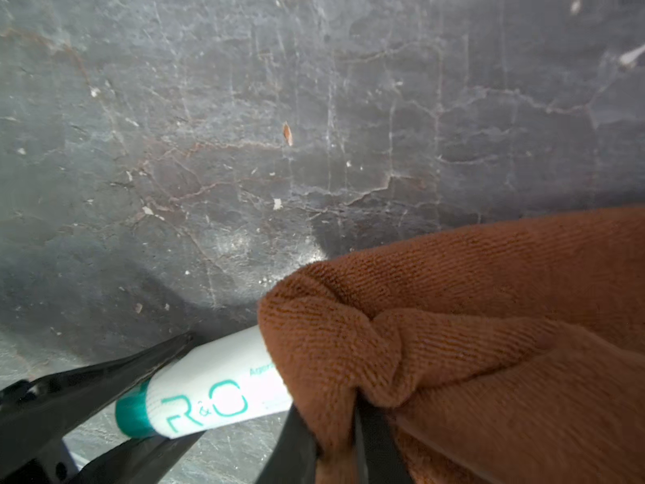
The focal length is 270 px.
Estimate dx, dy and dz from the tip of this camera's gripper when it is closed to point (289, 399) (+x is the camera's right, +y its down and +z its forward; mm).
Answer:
(-17, 8, 10)

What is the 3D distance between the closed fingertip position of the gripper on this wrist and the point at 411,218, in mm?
63

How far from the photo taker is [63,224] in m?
0.143

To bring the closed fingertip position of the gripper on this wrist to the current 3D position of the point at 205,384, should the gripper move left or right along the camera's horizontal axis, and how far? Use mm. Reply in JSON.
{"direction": "left", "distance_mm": 51}

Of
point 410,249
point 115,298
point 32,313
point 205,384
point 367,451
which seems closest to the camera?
point 367,451

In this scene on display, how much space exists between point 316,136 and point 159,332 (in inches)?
5.06

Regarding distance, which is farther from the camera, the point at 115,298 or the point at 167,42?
the point at 115,298

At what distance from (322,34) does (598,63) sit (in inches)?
3.12

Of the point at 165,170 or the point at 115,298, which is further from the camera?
the point at 115,298

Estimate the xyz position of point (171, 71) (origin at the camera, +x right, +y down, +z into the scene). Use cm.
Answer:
(-5.7, -6.0, 10.3)

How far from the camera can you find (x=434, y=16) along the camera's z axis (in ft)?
0.252

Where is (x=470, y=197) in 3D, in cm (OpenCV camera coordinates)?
(5.0, -1.4, 8.9)

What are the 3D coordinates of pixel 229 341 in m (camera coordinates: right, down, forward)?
(-0.039, 0.039, 0.118)

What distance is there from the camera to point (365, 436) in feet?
0.229

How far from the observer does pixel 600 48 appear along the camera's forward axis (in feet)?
0.227

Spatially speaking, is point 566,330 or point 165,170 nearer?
point 566,330

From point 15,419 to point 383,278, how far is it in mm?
133

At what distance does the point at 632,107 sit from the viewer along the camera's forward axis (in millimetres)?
71

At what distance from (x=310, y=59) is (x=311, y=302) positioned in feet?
0.242

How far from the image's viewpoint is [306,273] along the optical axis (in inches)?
3.53

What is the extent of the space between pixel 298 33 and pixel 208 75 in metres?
0.036

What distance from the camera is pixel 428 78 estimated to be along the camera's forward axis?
82 mm

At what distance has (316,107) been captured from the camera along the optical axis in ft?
0.307

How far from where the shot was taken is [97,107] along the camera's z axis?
0.117m

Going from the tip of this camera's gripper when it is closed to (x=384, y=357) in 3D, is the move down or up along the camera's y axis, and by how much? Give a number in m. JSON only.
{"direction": "up", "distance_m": 0.018}

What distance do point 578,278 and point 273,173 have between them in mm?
110

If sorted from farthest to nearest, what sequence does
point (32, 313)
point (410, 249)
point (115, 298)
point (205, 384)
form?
point (32, 313)
point (115, 298)
point (205, 384)
point (410, 249)
